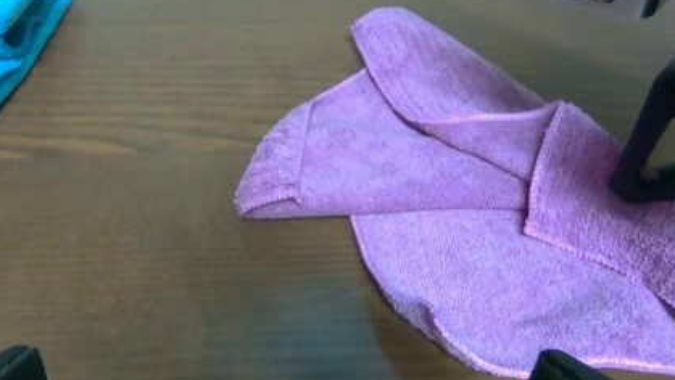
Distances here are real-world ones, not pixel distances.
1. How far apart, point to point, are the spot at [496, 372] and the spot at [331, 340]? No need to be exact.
approx. 72 mm
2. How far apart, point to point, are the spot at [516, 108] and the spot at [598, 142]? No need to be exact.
approx. 60 mm
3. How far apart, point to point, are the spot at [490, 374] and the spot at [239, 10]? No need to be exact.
approx. 325 mm
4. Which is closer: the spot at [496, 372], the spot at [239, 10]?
the spot at [496, 372]
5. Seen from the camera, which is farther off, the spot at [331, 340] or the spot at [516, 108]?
the spot at [516, 108]
